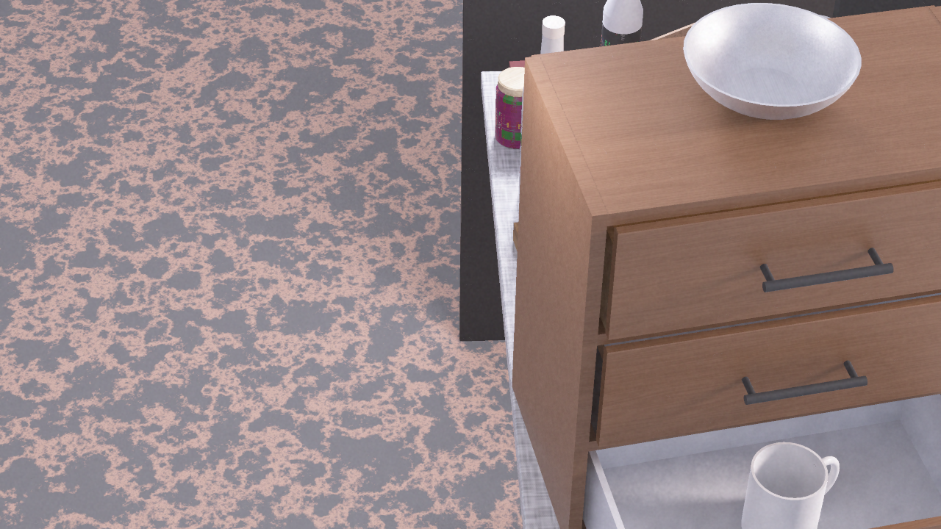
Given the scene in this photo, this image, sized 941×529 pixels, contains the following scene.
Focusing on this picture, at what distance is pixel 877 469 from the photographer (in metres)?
2.205

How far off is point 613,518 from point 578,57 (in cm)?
50.8

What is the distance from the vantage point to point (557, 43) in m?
2.417

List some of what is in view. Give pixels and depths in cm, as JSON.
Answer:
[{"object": "mug", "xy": [786, 480], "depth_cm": 214.1}]

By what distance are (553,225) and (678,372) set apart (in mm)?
208

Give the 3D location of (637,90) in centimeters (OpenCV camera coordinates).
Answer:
(17.9, -18.6, 193.8)

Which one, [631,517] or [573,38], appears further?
[573,38]

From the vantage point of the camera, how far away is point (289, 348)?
3.684 meters

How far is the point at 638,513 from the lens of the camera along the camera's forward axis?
214.9 centimetres

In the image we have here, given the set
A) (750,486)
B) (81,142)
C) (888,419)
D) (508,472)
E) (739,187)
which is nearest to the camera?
(739,187)

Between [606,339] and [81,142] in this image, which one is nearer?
[606,339]

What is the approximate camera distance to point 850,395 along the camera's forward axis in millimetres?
2042

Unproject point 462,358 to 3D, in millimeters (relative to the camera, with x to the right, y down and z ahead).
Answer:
(-16, 192, 3669)

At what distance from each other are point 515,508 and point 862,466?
1254mm

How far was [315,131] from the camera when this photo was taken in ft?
13.833

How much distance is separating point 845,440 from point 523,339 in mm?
420

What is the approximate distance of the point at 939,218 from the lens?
74.04 inches

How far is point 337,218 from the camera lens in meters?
3.986
